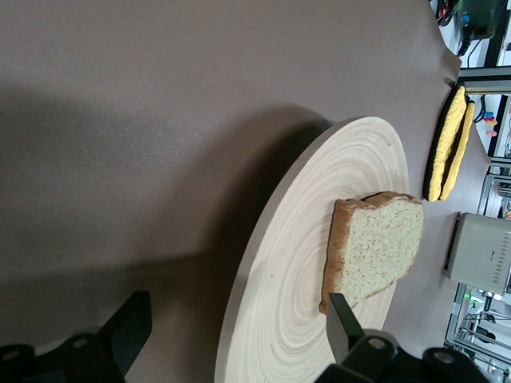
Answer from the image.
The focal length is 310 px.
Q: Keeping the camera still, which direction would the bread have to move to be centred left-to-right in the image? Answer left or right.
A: left
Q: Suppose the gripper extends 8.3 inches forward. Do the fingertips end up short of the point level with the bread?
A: no
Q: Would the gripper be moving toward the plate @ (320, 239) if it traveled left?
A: no
